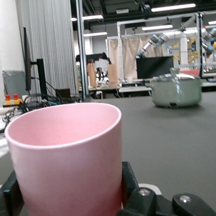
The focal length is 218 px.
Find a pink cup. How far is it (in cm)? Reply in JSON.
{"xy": [67, 152], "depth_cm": 9.6}
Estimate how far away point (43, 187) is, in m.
0.10
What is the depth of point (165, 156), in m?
0.47
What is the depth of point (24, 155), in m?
0.10
